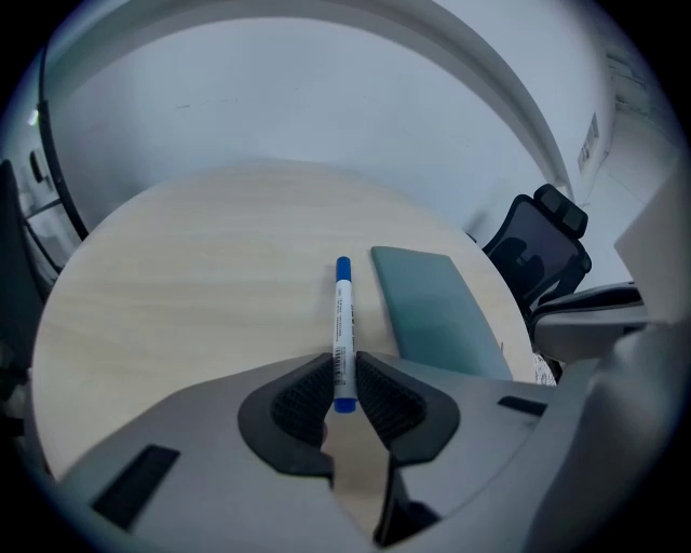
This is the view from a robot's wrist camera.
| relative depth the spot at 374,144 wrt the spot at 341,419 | 0.473m |
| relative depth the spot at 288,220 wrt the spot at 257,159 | -0.265m |
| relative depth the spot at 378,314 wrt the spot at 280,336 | 0.038m |
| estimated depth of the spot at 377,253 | 0.235m |
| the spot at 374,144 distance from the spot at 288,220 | 0.601m |
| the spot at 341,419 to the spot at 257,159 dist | 0.789m |
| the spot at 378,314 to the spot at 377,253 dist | 0.098m |
